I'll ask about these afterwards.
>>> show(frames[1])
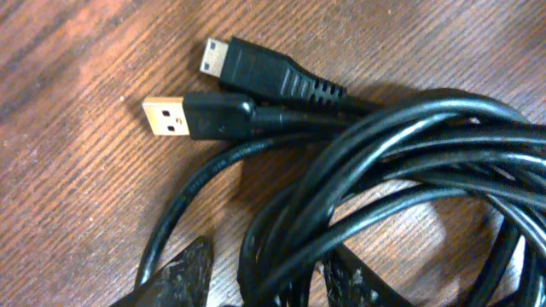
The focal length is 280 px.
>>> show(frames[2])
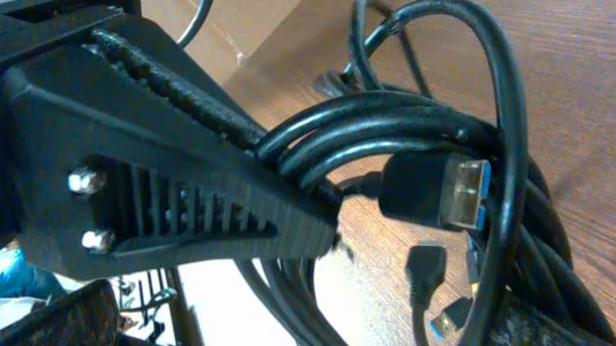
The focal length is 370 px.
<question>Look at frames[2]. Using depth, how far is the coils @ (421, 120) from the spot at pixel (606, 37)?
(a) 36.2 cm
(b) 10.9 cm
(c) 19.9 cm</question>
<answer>(a)</answer>
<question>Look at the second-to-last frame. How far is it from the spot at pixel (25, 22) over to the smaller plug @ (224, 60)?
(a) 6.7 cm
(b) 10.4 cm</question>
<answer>(a)</answer>
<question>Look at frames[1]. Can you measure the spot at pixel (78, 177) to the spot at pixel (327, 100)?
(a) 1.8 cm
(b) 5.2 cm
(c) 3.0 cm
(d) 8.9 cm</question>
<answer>(d)</answer>
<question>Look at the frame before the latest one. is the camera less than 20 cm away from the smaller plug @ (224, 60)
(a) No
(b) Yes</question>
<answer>(b)</answer>
